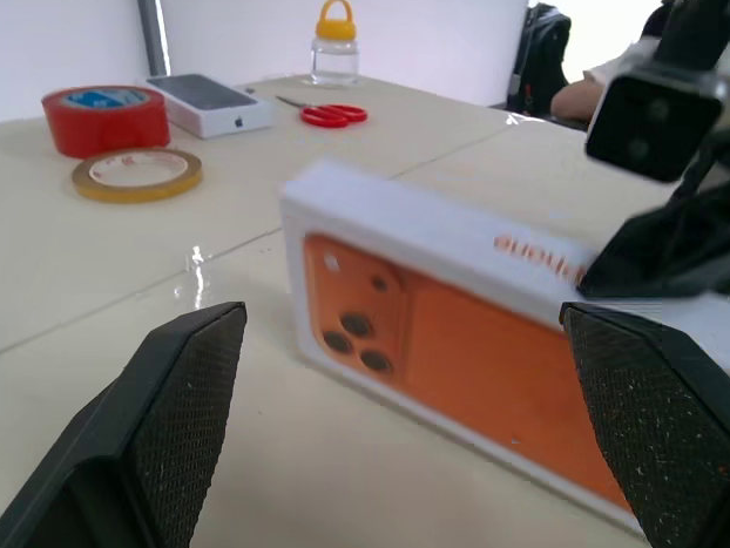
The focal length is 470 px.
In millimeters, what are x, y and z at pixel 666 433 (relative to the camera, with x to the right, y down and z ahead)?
(45, 24, 68)

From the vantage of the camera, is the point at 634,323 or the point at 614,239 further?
the point at 614,239

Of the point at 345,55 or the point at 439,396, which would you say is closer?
the point at 439,396

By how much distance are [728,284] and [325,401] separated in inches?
6.19

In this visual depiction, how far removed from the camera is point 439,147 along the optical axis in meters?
0.542

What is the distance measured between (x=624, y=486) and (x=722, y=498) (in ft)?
0.073

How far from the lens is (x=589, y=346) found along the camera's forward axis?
9.2 cm

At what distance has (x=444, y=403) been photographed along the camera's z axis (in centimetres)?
19.0

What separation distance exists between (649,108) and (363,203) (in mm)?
116

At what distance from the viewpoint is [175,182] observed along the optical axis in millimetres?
388

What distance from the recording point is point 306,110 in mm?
608

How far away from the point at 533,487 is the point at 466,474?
0.026 meters

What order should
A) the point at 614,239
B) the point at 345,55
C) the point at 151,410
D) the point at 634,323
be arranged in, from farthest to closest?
the point at 345,55 > the point at 614,239 > the point at 634,323 > the point at 151,410

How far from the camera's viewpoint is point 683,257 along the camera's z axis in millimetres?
125

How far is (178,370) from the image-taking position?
0.227ft

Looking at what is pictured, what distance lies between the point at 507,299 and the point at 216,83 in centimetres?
57.2

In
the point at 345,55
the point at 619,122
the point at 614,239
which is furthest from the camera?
the point at 345,55

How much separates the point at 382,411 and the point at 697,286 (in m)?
0.134

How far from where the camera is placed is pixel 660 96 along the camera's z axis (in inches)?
6.75

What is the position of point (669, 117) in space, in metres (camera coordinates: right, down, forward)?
(0.115, -0.059, 0.174)

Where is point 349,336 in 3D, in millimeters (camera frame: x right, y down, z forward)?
(-7, 27, 202)

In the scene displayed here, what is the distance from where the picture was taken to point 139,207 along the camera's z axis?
1.194 ft

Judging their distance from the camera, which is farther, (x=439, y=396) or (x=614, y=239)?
(x=439, y=396)
